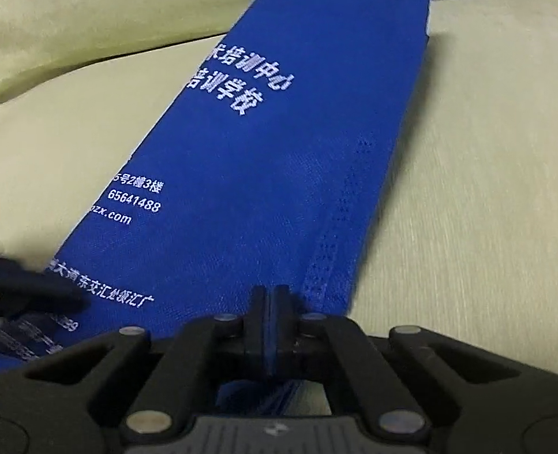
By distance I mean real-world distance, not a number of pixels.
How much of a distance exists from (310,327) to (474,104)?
209 millimetres

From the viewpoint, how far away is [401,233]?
0.627 ft

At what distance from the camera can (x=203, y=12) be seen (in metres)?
0.447

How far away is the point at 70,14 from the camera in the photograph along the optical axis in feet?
1.551

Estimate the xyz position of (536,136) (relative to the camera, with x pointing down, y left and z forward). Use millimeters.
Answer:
(-50, -149, 213)

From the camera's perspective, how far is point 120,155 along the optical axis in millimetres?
329

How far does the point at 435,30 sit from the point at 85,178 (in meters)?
0.325

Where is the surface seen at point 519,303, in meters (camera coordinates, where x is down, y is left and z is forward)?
(0.032, -0.096, 0.152)

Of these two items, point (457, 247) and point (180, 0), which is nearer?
point (457, 247)

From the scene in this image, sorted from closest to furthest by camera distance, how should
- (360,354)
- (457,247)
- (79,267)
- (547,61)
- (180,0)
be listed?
(360,354) → (457,247) → (79,267) → (547,61) → (180,0)

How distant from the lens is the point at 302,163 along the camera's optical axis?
0.213m

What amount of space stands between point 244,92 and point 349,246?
0.122m

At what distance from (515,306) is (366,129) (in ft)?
0.381

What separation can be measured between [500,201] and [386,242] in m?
0.062

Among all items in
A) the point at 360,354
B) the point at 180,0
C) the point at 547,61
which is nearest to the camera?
the point at 360,354

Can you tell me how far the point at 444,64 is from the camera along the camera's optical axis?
0.288 metres

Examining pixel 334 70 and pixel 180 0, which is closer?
pixel 334 70

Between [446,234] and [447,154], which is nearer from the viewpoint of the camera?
[446,234]

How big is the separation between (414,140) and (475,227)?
7.2 centimetres

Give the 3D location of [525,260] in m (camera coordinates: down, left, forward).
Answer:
(0.016, -0.107, 0.165)

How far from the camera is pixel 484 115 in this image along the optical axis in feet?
0.771

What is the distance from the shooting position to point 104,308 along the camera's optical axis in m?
0.202

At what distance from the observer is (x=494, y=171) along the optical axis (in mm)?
203
